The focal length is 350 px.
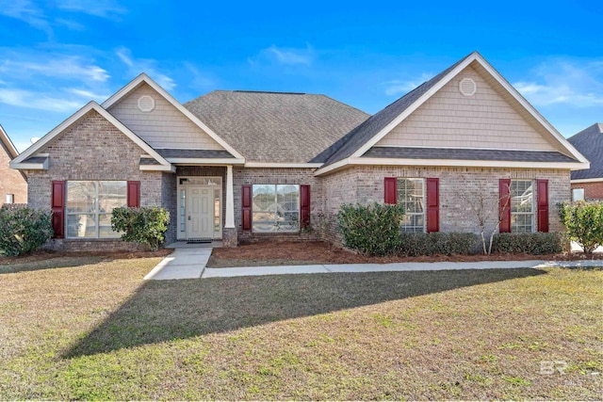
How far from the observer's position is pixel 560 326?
471 cm

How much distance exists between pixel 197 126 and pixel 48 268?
667 centimetres

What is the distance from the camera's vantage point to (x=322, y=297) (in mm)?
6176

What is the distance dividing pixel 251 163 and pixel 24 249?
7760 mm

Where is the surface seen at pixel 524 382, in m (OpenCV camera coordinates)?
(2.10, 1.72, 3.28)

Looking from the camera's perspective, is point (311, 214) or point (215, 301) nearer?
point (215, 301)

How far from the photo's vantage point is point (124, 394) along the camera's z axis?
3027mm

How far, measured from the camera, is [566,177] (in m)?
12.1

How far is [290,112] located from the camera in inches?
711

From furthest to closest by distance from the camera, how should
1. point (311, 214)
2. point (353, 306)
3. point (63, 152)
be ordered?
point (311, 214)
point (63, 152)
point (353, 306)

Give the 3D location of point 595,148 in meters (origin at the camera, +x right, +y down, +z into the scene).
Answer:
(18.51, -3.32, 21.83)

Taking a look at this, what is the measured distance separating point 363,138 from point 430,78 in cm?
428

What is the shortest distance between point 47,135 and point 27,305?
7762mm

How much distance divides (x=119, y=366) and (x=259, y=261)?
6446 mm

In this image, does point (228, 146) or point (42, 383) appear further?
point (228, 146)

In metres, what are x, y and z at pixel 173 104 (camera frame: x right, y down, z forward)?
(-4.69, -3.57, 12.77)

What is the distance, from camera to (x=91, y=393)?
306 centimetres

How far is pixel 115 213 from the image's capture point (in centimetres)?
1101

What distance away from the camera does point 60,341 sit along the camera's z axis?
4199mm

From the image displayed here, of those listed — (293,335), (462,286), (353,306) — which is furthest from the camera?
(462,286)

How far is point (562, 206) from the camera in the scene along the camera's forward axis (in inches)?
460

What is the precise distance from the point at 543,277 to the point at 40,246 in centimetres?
1433

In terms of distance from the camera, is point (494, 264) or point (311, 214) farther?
point (311, 214)
